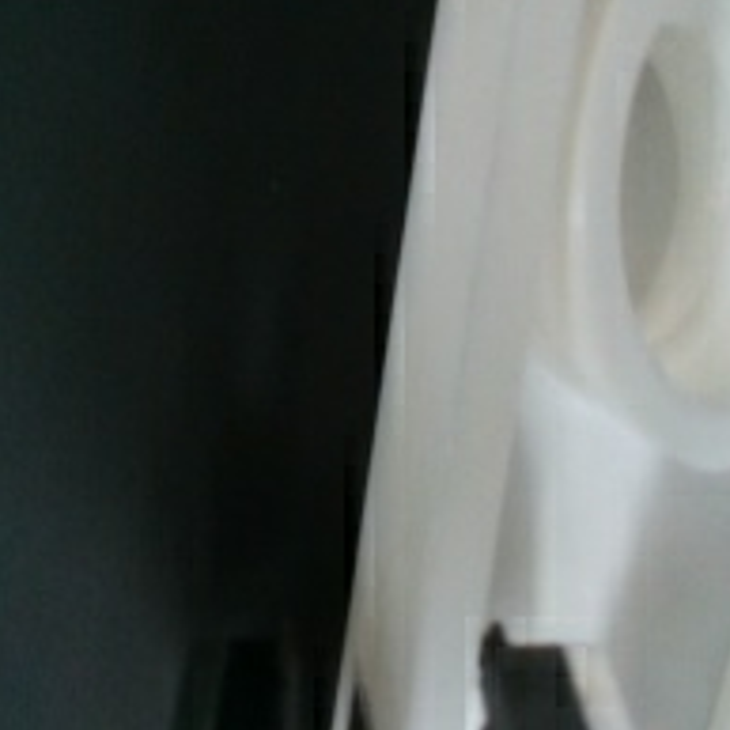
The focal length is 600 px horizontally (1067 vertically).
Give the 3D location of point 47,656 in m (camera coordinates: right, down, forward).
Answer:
(-0.045, 0.023, 0.084)

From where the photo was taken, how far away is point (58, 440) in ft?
0.268

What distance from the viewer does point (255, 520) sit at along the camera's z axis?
8.7cm

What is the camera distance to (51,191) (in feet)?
0.259

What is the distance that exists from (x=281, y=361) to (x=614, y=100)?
0.154ft

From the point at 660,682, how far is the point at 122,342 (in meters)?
0.090

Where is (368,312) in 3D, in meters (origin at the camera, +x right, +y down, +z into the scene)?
(0.001, -0.004, 0.087)

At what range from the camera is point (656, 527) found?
0.321ft

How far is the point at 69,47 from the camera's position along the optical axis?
0.078m

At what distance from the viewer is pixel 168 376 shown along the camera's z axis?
0.083 m

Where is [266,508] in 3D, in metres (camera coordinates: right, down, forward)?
(-0.014, 0.012, 0.087)

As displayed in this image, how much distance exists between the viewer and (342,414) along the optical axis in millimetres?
88

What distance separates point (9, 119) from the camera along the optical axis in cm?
7.7

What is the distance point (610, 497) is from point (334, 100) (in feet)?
0.183

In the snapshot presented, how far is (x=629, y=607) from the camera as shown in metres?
0.098

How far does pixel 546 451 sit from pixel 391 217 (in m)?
0.032

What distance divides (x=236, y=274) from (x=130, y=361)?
1.6 centimetres

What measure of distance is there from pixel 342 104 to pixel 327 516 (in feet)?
0.111
